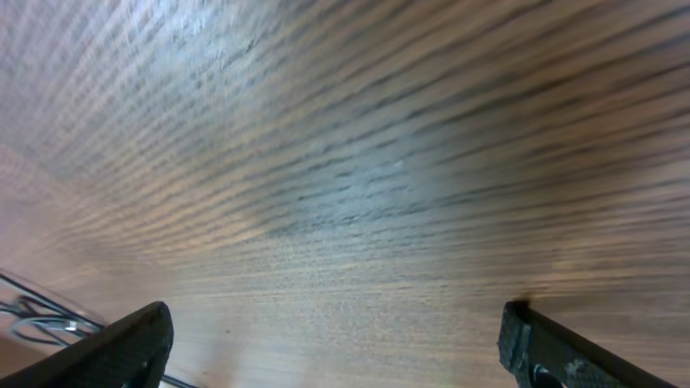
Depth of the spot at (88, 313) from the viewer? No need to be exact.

It's about 279 mm away.

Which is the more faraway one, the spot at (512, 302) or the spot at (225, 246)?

That would be the spot at (225, 246).

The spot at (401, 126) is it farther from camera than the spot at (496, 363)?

No.

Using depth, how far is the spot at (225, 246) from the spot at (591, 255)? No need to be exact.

The distance is about 101 mm.

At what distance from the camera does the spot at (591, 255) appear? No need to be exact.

I'd say 73 mm.

